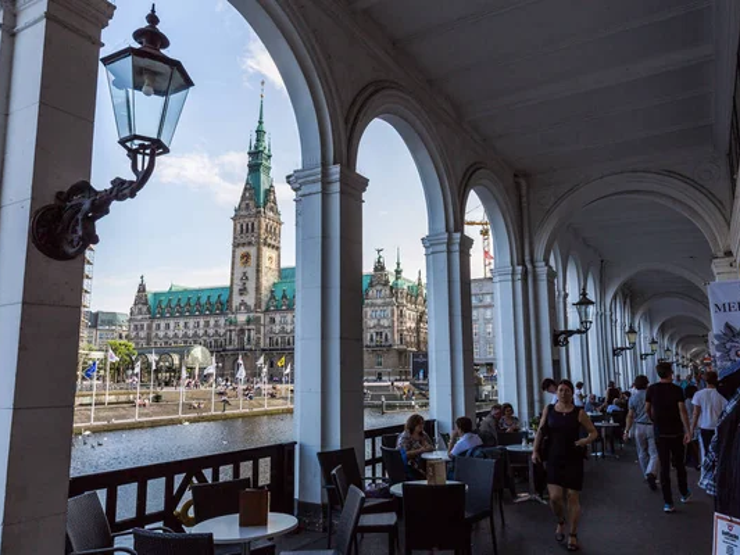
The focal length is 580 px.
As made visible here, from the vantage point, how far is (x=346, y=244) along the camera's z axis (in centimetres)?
593

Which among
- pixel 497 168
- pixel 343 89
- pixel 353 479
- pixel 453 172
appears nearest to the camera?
pixel 353 479

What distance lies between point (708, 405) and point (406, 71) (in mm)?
5352

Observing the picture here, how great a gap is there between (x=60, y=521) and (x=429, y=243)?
21.6 feet

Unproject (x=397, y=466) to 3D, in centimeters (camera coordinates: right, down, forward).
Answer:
(26, 177, 542)

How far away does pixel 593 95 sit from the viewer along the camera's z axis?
27.5 ft

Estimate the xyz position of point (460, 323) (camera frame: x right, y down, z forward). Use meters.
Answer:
(1.36, 0.70, 8.67)

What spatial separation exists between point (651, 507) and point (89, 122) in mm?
6392

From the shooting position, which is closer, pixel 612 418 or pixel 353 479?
pixel 353 479

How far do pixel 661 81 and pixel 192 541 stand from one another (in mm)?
8278

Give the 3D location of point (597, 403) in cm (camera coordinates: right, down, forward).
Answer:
(561, 309, 1419)

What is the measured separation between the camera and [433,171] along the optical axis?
328 inches

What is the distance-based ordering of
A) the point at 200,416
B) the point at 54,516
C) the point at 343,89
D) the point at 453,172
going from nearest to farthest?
the point at 54,516, the point at 343,89, the point at 453,172, the point at 200,416

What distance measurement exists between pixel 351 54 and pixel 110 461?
866 inches

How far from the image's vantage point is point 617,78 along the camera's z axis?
25.8 ft

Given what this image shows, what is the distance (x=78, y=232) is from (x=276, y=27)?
10.7 feet

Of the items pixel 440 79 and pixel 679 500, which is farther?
pixel 440 79

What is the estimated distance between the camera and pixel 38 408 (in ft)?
9.49

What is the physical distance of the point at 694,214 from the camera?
10528mm

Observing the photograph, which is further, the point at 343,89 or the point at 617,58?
the point at 617,58

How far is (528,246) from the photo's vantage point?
11.3 meters

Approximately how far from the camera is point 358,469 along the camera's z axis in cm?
540

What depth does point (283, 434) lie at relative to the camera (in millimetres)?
31601
